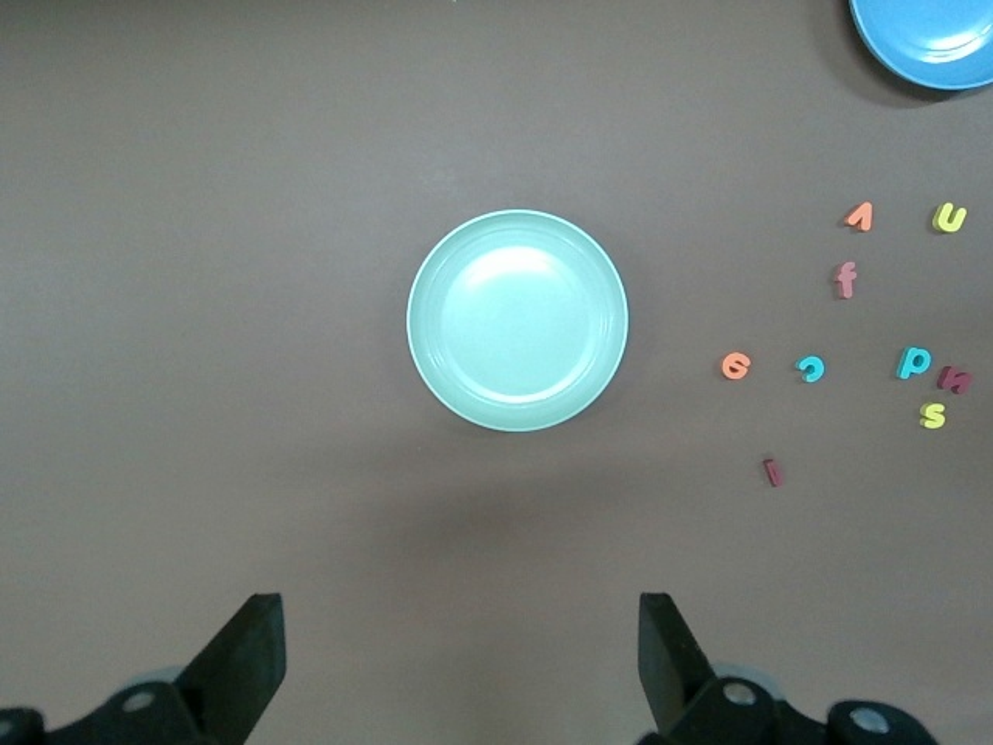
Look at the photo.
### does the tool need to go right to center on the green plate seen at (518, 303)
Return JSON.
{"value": true}

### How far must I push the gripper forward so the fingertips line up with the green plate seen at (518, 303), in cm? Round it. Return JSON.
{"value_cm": 40}

